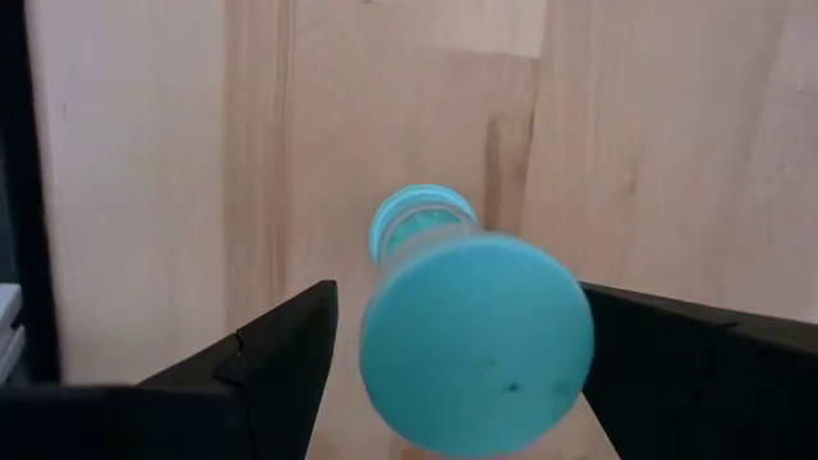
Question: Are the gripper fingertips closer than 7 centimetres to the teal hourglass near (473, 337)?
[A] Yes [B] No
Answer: A

